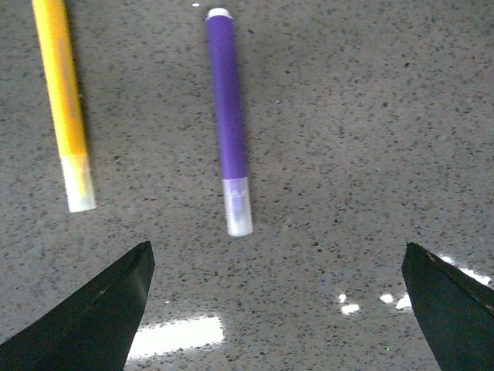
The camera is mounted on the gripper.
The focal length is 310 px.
nearest fingertip candidate the yellow marker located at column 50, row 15 vs the purple pen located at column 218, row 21 ... purple pen
